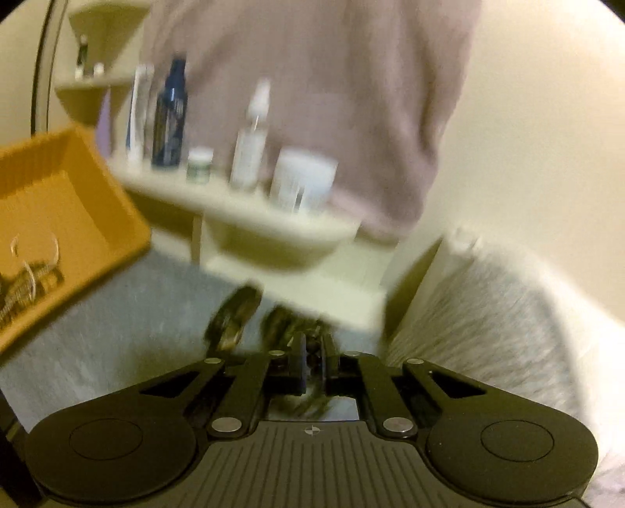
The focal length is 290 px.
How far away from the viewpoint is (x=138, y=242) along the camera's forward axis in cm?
30.0

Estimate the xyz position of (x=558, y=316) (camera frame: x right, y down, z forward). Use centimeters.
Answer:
(20.2, 3.7, 17.2)

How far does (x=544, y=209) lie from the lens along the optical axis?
314mm

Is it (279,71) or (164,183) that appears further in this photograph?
(164,183)

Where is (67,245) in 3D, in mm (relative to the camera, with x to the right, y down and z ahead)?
(-306, -33, 273)

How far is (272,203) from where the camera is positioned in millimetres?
306

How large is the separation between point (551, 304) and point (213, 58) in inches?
17.75

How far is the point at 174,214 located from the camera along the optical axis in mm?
415

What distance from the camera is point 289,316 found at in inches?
10.52

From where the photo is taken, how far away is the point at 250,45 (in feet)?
0.87

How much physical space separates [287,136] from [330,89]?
7.6cm

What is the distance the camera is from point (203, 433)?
0.05 m

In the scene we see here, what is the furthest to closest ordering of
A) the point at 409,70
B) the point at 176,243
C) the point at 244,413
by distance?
1. the point at 176,243
2. the point at 409,70
3. the point at 244,413

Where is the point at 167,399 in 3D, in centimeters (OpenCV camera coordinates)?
(-3.6, 3.2, 6.2)

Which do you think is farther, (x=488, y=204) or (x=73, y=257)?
(x=488, y=204)

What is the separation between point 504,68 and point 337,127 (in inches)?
9.62

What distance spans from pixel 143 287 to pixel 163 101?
231mm

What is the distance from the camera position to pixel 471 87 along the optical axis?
0.883 ft

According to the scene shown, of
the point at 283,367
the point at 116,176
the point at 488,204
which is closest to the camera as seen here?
the point at 283,367

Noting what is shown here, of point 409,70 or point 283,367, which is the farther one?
point 409,70

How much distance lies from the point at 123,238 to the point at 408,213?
1.151ft

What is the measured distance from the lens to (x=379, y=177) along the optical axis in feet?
1.04

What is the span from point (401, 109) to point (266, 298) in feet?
0.86
